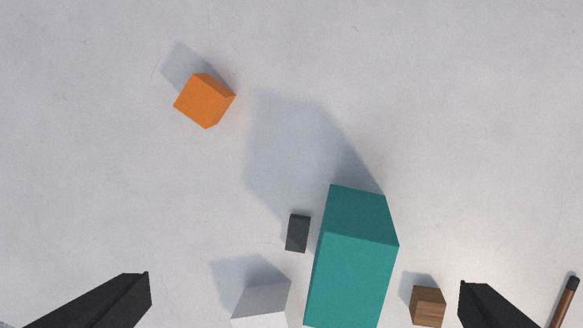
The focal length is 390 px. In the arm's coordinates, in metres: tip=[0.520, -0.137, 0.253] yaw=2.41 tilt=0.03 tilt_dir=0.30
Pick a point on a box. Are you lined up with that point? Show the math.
Box: pixel (351, 263)
Spot straight below the gripper: (331, 144)
Gap right in the image ≈ 0.017 m
Gap up in the image ≈ -0.057 m
Image right, in the arm's axes = (cos(yaw), sin(yaw)) = (cos(2.41), sin(2.41)) = (-0.744, 0.668)
Image up, in the arm's axes = (-sin(yaw), cos(yaw)) = (-0.668, -0.744)
Move = gap right × image right + gap up × image up = 0.017 × (-0.744, 0.668) + (-0.057) × (-0.668, -0.744) = (0.025, 0.054) m
New position = tip + move = (0.520, -0.137) + (0.025, 0.054) = (0.545, -0.083) m
Length of the move = √(0.025² + 0.054²) = 0.060 m
Lined up (within 0.02 m)? 0.060 ≥ 0.02, so no
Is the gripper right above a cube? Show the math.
Cube: pixel (204, 100)
Spot straight below the gripper: (331, 144)
Gap right in the image ≈ -0.096 m
Gap up in the image ≈ 0.038 m
Image right, in the arm's axes = (cos(yaw), sin(yaw)) = (cos(2.41), sin(2.41)) = (-0.744, 0.668)
Image up, in the arm's axes = (-sin(yaw), cos(yaw)) = (-0.668, -0.744)
Move = gap right × image right + gap up × image up = -0.096 × (-0.744, 0.668) + 0.038 × (-0.668, -0.744) = (0.046, -0.092) m
New position = tip + move = (0.520, -0.137) + (0.046, -0.092) = (0.566, -0.229) m
Length of the move = √(0.046² + (-0.092)²) = 0.103 m
Lined up (within 0.02 m)? 0.103 ≥ 0.02, so no
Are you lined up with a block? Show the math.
Block: pixel (297, 233)
Spot straight below the gripper: (331, 144)
Gap right in the image ≈ -0.028 m
Gap up in the image ≈ -0.078 m
Image right, in the arm's axes = (cos(yaw), sin(yaw)) = (cos(2.41), sin(2.41)) = (-0.744, 0.668)
Image up, in the arm's axes = (-sin(yaw), cos(yaw)) = (-0.668, -0.744)
Move = gap right × image right + gap up × image up = -0.028 × (-0.744, 0.668) + (-0.078) × (-0.668, -0.744) = (0.073, 0.039) m
New position = tip + move = (0.520, -0.137) + (0.073, 0.039) = (0.593, -0.098) m
Length of the move = √(0.073² + 0.039²) = 0.083 m
Lined up (within 0.02 m)? 0.083 ≥ 0.02, so no
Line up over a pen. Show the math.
Pen: pixel (563, 306)
Spot straight below the gripper: (331, 144)
Gap right in the image ≈ 0.211 m
Gap up in the image ≈ -0.141 m
Image right, in the arm's axes = (cos(yaw), sin(yaw)) = (cos(2.41), sin(2.41)) = (-0.744, 0.668)
Image up, in the arm's axes = (-sin(yaw), cos(yaw)) = (-0.668, -0.744)
Move = gap right × image right + gap up × image up = 0.211 × (-0.744, 0.668) + (-0.141) × (-0.668, -0.744) = (-0.063, 0.246) m
New position = tip + move = (0.520, -0.137) + (-0.063, 0.246) = (0.457, 0.109) m
Length of the move = √((-0.063)² + 0.246²) = 0.254 m
Already lined up (within 0.02 m)? 0.254 ≥ 0.02, so no
